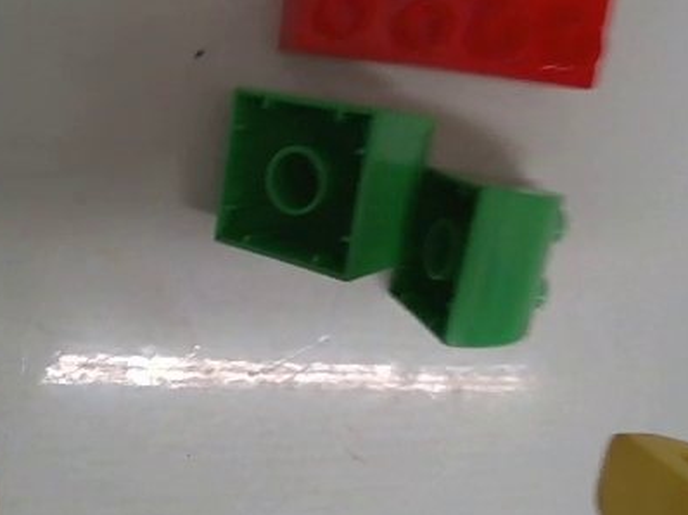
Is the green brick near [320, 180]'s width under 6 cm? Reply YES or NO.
YES.
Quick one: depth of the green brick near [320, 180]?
About 13.2 cm.
